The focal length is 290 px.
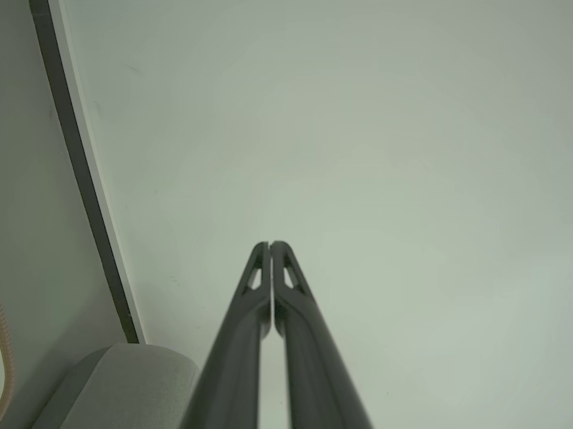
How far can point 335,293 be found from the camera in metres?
0.864

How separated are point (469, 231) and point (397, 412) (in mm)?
811

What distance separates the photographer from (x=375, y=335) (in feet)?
3.076

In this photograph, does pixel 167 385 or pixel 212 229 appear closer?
pixel 167 385

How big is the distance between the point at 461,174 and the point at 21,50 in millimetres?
980

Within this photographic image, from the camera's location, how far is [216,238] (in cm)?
77.6

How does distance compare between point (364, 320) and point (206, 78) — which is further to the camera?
point (364, 320)

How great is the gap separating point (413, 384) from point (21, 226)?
49.96 inches

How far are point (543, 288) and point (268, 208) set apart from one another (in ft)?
2.749

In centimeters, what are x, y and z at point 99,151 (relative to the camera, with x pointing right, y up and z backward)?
(-44.7, 15.4, -66.7)

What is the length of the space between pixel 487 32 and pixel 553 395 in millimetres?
1334

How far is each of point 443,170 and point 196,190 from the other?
1.953 feet

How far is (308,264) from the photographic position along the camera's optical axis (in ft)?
2.681

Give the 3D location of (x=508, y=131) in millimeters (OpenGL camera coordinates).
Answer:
(496, 186, -678)

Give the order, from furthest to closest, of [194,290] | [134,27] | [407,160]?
[194,290]
[407,160]
[134,27]

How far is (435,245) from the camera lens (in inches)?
31.57

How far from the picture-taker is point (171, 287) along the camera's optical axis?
0.841 metres

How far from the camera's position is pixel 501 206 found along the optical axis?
75.6cm

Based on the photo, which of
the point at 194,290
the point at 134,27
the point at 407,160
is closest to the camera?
the point at 134,27

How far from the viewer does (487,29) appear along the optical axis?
594 mm

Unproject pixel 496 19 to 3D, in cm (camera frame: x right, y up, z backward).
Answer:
(40.8, 38.1, -58.7)

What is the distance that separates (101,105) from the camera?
62.4cm

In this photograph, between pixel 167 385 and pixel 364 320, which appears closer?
pixel 167 385
